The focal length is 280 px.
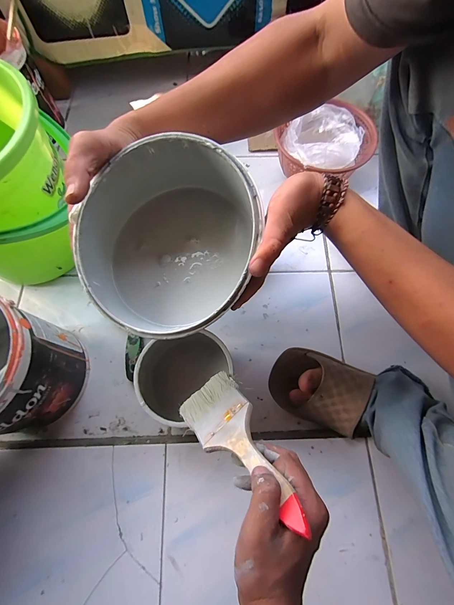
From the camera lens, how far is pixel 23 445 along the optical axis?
43.4cm

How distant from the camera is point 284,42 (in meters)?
0.262

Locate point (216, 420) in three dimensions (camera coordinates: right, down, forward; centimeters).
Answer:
(-1.2, 13.1, 30.9)

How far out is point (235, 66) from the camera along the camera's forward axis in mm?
270

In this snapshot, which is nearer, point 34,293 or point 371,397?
point 371,397

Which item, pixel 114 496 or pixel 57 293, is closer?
pixel 114 496

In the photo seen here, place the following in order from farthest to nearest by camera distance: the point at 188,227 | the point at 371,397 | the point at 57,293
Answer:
the point at 57,293, the point at 371,397, the point at 188,227

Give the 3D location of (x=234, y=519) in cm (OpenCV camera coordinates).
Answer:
(1.0, 29.6, 38.0)

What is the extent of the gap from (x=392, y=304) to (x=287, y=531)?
0.685 feet

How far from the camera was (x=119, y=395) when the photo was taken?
47.2 cm

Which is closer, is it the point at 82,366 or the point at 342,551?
the point at 342,551

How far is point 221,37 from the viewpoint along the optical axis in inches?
25.79

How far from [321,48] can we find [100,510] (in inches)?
24.14

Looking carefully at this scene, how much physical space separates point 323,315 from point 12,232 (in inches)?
19.87

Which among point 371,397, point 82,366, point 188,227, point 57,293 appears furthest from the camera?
point 57,293

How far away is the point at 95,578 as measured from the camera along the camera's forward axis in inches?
14.67

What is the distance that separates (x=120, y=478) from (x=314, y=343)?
1.230 feet

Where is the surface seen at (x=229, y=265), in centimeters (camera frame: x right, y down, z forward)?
(0.3, -4.3, 32.3)

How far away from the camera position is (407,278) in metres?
0.239

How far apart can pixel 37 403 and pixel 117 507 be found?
186mm

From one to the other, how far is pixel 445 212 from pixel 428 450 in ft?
0.861

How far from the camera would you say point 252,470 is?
0.808ft

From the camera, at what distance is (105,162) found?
0.254 metres
